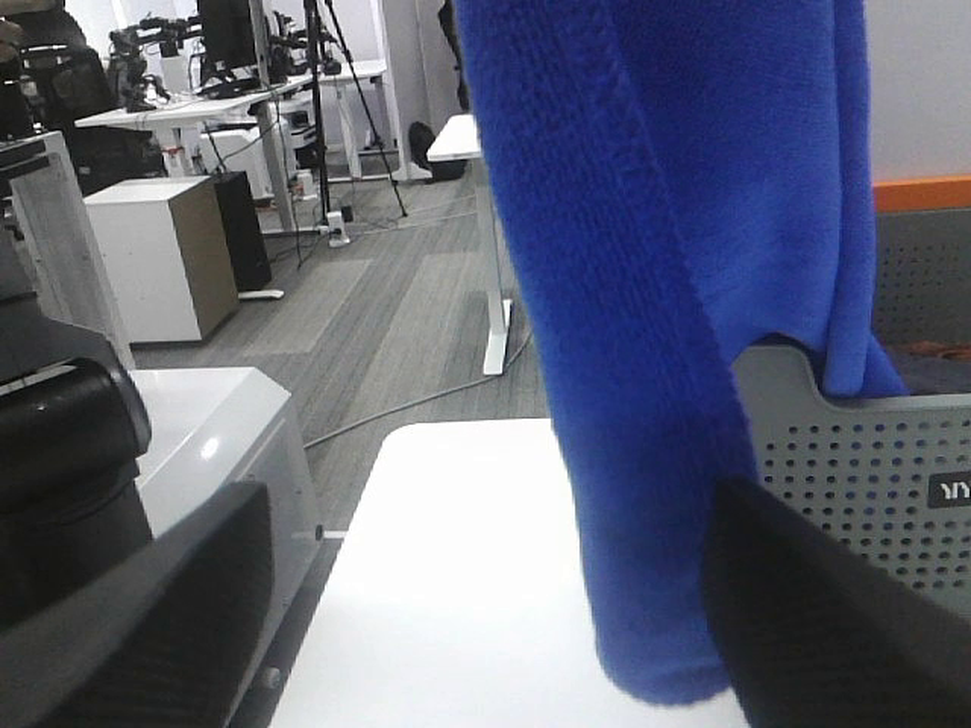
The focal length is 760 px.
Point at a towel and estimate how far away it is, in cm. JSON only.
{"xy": [654, 334], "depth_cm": 11.9}
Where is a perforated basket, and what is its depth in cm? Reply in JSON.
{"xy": [856, 455], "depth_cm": 35.8}
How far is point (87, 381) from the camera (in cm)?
39.8
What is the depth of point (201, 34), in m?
2.95
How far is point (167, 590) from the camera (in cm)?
8.5
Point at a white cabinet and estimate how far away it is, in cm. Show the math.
Location: (158, 258)
Edge pixels: (146, 180), (182, 341)
Span in the image = √((182 − 146)² + (341 − 180)²) = 165 px
Actual span ≈ 52.4 cm
Depth = focal length × actual span / span in the image = 760 × 52.4 / 165 = 241.4 cm
